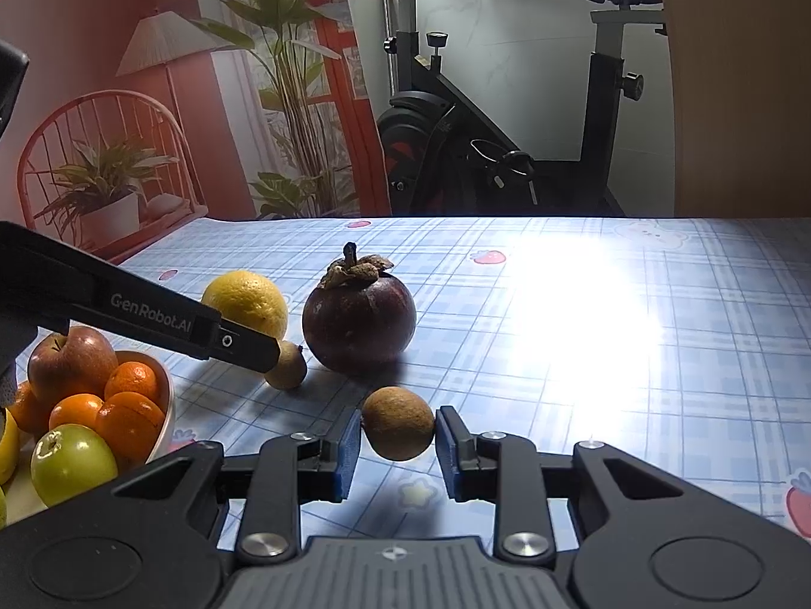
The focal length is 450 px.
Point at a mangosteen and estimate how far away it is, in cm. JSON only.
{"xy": [359, 325], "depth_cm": 21.0}
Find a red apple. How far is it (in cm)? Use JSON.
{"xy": [70, 361], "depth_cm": 21.1}
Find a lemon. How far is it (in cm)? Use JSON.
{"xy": [246, 301], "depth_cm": 24.4}
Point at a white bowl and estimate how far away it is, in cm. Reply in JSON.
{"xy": [169, 391], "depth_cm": 20.9}
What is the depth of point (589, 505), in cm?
7.1
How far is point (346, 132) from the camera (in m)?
1.086
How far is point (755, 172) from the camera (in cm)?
33.0
